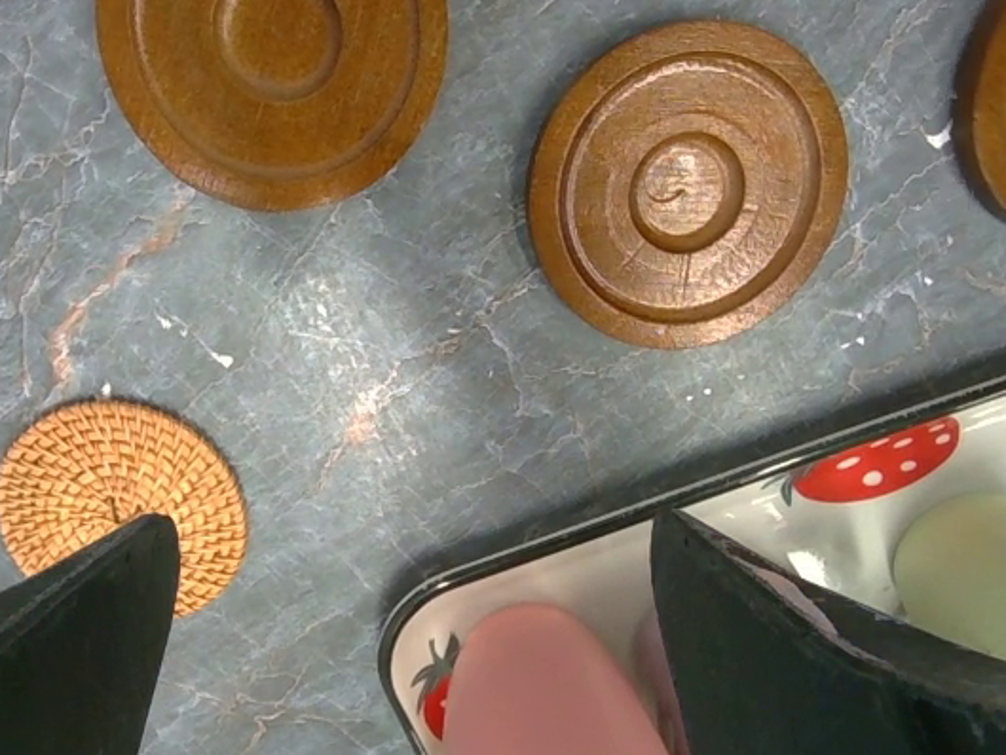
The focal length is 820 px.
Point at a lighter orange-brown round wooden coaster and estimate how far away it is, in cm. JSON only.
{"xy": [276, 61], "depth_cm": 26.3}
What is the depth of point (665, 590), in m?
0.14
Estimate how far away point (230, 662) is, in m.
0.36
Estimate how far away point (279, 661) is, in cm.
35.8
